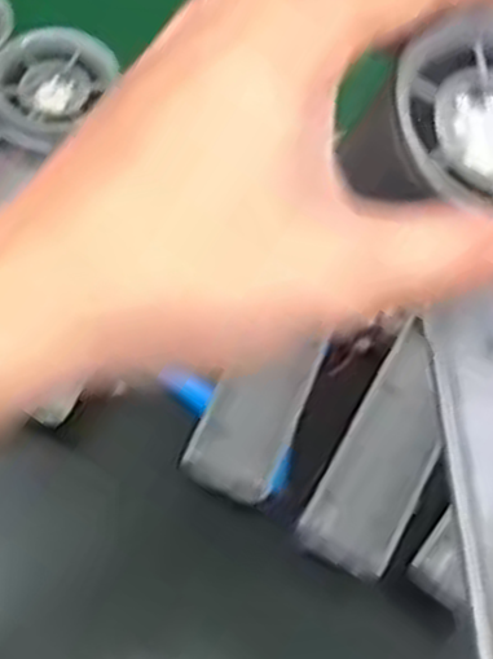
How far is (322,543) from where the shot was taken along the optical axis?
39.9 centimetres

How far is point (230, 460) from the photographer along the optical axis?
39.8cm

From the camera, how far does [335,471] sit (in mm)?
401

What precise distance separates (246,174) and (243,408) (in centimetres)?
20.7

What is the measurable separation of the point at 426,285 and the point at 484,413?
62 mm

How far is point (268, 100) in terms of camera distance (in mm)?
204

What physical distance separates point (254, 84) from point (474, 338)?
0.340ft

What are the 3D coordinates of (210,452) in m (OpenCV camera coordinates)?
(-0.014, 0.047, 0.399)

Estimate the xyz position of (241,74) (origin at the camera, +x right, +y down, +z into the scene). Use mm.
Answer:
(-1, -51, 203)

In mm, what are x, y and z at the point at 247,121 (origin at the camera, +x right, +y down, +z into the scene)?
(0, -42, 202)

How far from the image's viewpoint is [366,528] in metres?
0.398

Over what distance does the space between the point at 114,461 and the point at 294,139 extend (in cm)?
32.3

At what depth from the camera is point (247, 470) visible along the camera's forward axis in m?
0.398

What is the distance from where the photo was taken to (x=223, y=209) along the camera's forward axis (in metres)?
0.202

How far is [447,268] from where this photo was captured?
0.223m

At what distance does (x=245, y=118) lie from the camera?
0.202 meters
